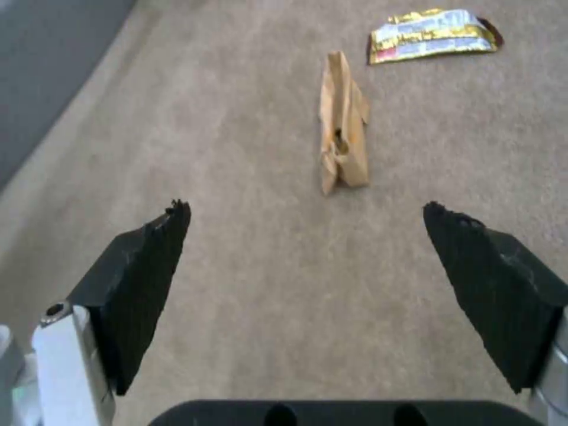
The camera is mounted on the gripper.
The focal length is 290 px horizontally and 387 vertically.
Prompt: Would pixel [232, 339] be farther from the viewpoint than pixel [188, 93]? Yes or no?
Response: no

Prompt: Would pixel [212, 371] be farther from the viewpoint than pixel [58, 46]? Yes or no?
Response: no

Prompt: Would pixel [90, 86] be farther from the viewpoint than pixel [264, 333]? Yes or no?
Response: yes

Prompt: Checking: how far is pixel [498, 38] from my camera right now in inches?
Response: Roughly 17.8 in.

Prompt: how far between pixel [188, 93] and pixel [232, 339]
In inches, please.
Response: Close to 16.1 in.

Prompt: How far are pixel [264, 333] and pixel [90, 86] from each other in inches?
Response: About 26.4 in, straight-line.

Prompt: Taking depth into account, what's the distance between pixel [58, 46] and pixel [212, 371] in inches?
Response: It comes to 27.3 in.

